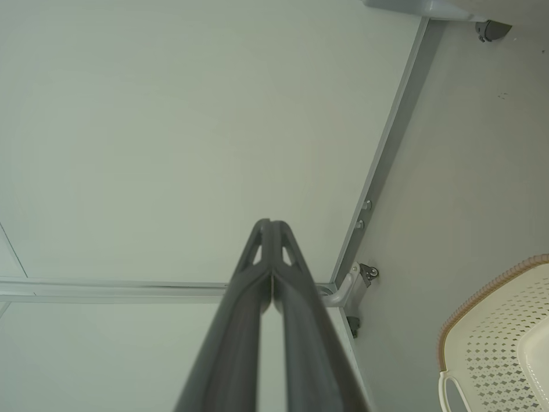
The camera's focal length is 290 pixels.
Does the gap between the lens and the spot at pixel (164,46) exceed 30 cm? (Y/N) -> Y
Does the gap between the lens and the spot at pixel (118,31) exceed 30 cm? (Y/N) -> Y
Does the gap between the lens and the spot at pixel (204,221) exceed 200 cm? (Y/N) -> N
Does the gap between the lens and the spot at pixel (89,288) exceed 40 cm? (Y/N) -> Y
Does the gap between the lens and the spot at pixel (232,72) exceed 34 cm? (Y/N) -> Y
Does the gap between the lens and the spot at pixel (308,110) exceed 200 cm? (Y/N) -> N
